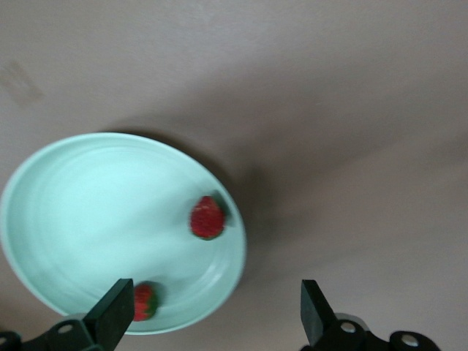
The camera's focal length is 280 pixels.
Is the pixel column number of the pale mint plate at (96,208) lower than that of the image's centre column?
yes
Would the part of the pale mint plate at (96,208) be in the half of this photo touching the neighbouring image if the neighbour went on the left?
yes
